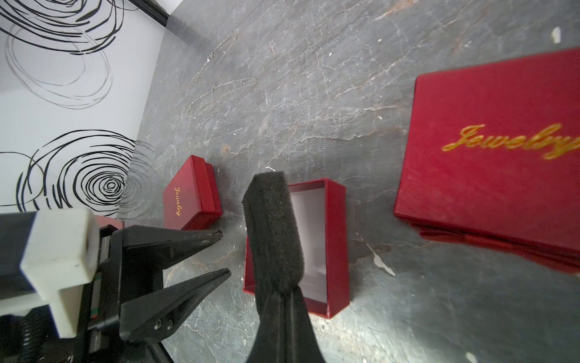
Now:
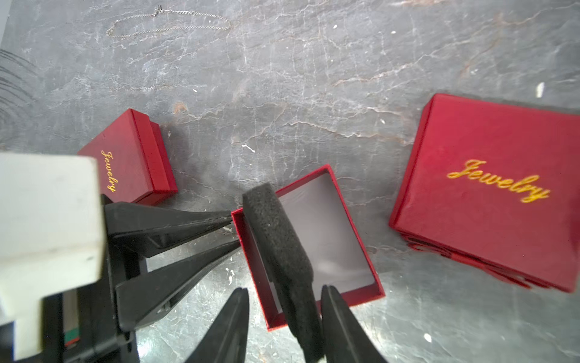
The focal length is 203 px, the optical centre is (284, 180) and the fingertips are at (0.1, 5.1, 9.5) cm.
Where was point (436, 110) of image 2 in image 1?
[420, 89]
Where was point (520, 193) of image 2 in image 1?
[540, 149]
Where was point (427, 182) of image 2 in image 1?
[421, 160]
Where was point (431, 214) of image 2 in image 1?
[430, 194]
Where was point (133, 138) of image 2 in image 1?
[192, 175]
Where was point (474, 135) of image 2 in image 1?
[465, 101]
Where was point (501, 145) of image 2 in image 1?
[501, 102]
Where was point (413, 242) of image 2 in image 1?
[422, 231]
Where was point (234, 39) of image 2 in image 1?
[259, 89]
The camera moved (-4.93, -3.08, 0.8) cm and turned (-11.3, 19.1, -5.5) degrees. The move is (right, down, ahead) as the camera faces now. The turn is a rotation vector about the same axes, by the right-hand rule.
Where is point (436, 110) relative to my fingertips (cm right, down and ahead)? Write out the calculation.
In image 1: (420, 89)
Lens distortion: small
With the camera's turn undone = (420, 89) rotated by (11.3, -19.1, 5.5) degrees = (354, 65)
Parallax in x = 354 - 436 = -82 px
Pixels from centre = 354 - 284 = 70 px
Depth = (focal length · move right - pixels from centre · move ahead) / parallax = (203 · (-4.93) - 70 · 0.8) / (-82) = (-1000.79 - 56) / (-82) = -1056.79 / (-82) = 12.9 cm
Right of the camera ≈ 9.7 cm
Down from the camera ≈ -4.2 cm
Offset = (right, down, depth) - fingertips = (9.7, -4.2, 12.9) - (0.1, 5.1, 9.5) = (9.6, -9.3, 3.4) cm
Would the fingertips close on that exact spot? no
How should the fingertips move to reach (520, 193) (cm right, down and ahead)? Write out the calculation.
In image 1: (540, 149)
Lens distortion: small
With the camera's turn undone = (540, 149) rotated by (11.3, -19.1, 5.5) degrees = (421, 137)
Parallax in x = 421 - 520 = -99 px
Pixels from centre = 421 - 284 = 137 px
Depth = (focal length · move right - pixels from centre · move ahead) / parallax = (203 · (-4.93) - 137 · 0.8) / (-99) = (-1000.79 - 109.6) / (-99) = -1110.39 / (-99) = 11.2 cm
Right of the camera = (x - centre x) · depth / focal length = (520 - 284) · 11.2 / 203 = 13.0 cm
Down from the camera = (y - centre y) · depth / focal length = (193 - 180) · 11.2 / 203 = 0.7 cm
Offset = (right, down, depth) - fingertips = (13.0, 0.7, 11.2) - (0.1, 5.1, 9.5) = (12.9, -4.4, 1.7) cm
Would the fingertips close on that exact spot? no
